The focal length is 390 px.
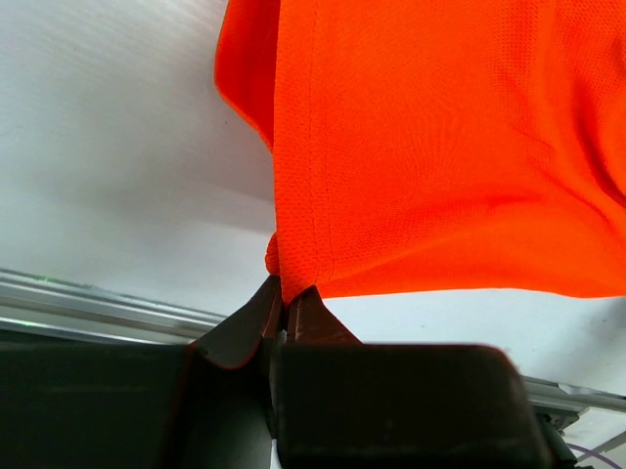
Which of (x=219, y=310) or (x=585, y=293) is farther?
(x=585, y=293)

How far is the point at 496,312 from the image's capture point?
348 mm

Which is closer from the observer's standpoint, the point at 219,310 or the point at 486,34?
the point at 486,34

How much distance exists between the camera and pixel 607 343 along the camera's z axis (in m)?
0.45

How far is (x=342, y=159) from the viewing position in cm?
19.2

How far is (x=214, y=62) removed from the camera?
170 mm

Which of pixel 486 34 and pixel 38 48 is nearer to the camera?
pixel 38 48

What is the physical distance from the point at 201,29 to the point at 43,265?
0.16m

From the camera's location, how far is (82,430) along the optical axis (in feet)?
0.10

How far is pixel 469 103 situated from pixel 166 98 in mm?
154

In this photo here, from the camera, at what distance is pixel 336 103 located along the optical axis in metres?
0.18

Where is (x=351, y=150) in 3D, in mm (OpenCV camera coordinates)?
(21, -43, 193)

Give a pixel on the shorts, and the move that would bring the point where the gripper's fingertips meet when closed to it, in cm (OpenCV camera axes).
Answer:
(440, 147), offset (7.8, -6.6, 6.2)

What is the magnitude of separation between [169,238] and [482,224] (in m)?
0.19

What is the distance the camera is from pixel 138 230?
21.4 cm

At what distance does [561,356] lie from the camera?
0.44m

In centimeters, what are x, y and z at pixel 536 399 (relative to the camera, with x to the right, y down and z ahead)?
(29.5, 21.2, 49.4)

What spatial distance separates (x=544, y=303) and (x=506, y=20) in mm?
273
